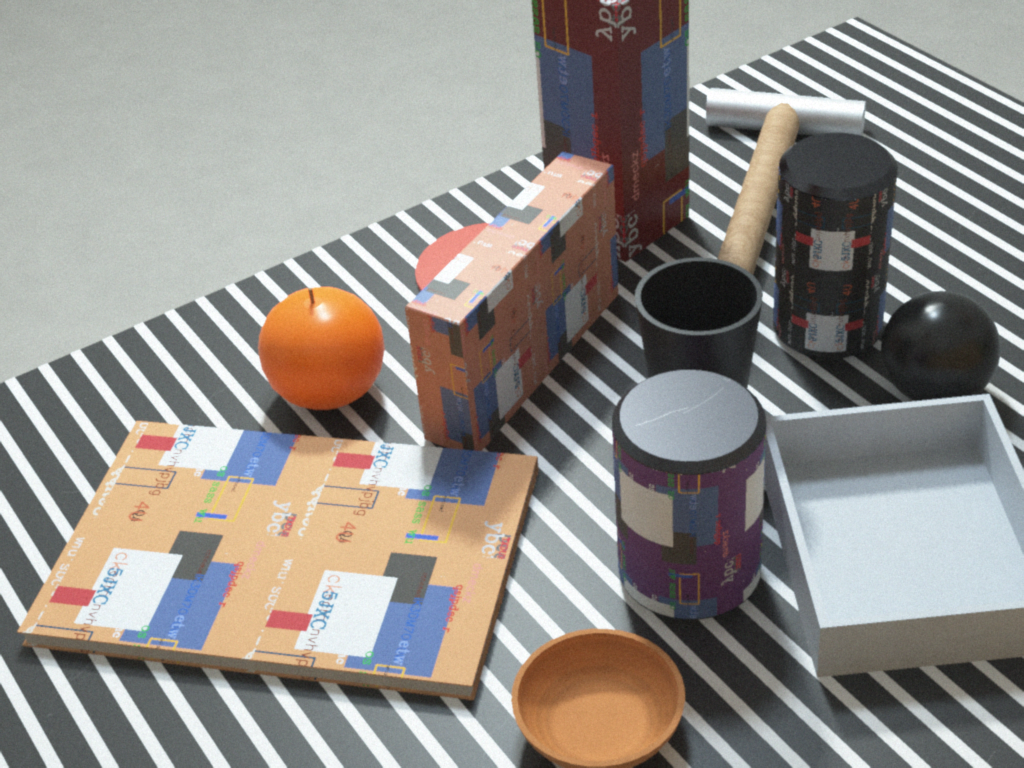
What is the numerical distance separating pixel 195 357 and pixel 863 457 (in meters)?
0.414

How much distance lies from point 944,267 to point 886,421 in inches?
7.39

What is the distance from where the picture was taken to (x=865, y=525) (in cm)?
86.1

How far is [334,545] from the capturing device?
34.13 inches

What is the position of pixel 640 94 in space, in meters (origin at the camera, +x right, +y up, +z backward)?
(0.079, 0.177, -0.993)

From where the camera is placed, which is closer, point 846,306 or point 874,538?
point 874,538

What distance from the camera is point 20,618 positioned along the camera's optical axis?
2.817 feet

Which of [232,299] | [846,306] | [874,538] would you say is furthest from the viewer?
[232,299]

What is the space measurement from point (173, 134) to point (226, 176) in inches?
7.24

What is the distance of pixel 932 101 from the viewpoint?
1182mm

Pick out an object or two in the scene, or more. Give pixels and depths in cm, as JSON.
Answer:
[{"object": "box", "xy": [514, 302], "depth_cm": 91.1}, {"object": "bowl", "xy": [598, 699], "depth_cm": 78.4}]

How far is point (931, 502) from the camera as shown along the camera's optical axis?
870 millimetres

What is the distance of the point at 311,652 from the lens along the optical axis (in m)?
0.811

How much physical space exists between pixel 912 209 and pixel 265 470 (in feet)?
1.537

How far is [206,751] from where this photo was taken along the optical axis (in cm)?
78.3

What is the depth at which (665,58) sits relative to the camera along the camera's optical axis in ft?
3.273

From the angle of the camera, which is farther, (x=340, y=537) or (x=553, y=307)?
(x=553, y=307)

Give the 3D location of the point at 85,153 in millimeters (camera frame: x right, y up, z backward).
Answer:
(-733, 396, -2789)
